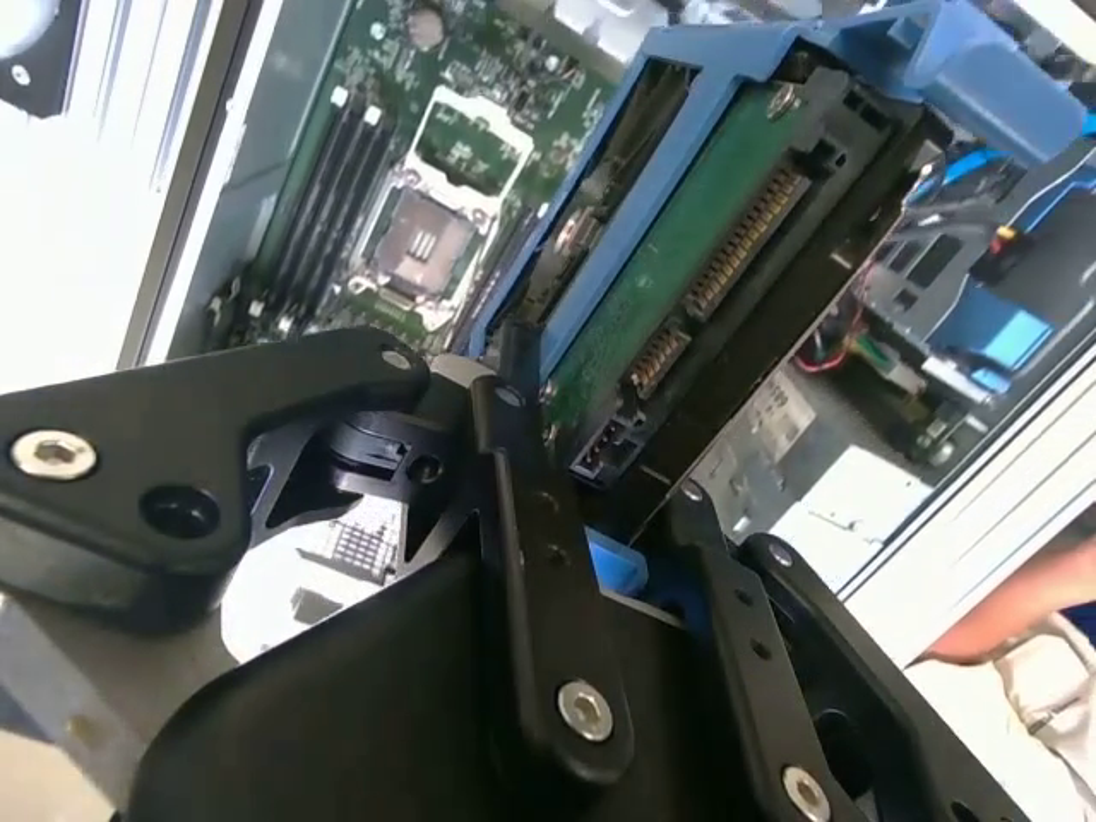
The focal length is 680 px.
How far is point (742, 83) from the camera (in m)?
0.117
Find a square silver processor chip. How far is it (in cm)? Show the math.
Location: (420, 249)
Edges: (399, 289), (441, 205)
Size in pixels = sqrt((441 - 399)^2 + (289 - 205)^2) = 94 px
Actual size: about 6.5 cm
Depth = focal length * actual size / size in pixels = 680 * 6.5 / 94 = 47.0 cm
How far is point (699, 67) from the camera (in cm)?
13.7
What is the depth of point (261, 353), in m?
0.093
